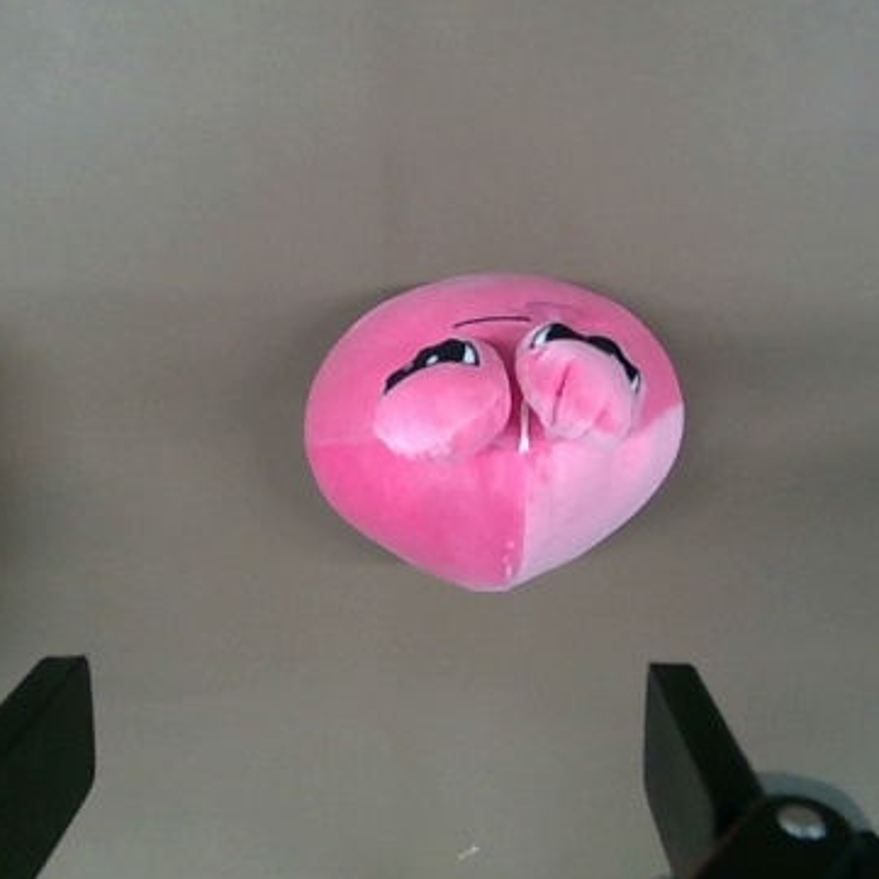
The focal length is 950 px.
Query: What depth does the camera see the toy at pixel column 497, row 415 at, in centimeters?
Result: 35.9 cm
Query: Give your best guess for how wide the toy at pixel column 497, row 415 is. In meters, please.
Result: 0.163 m
